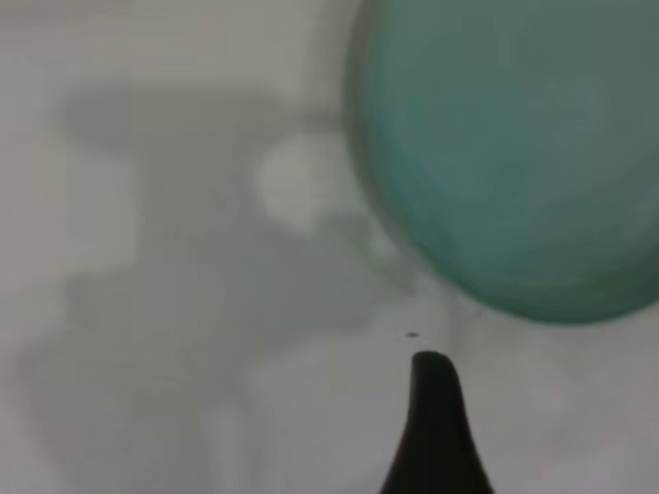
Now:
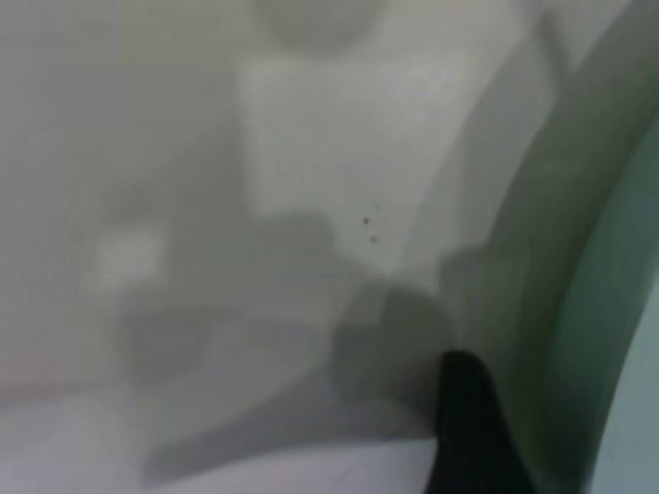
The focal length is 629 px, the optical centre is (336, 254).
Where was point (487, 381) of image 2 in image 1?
on the gripper
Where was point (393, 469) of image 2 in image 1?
[328, 173]
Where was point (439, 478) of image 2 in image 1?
on the gripper
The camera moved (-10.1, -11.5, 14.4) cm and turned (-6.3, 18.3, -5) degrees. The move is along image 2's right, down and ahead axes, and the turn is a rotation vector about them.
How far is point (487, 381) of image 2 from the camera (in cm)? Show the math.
In image 1: it moves with the camera, so can't triangulate
Depth by eye ≈ 11.2 cm
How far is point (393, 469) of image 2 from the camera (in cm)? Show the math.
In image 1: (328, 173)
Lens distortion: small
With the camera's turn undone = (328, 173) rotated by (6.3, -18.3, 5) degrees = (128, 84)
Parallax in y = 84 - 469 = -385 px
Pixels from centre = 84 - 254 = -170 px
Depth = (focal length × move down - pixels from centre × move ahead) / parallax = (629 × (-11.5) - (-170) × 14.4) / (-385) = (-7233.5 - (-2448)) / (-385) = -4785.5 / (-385) = 12.4 cm
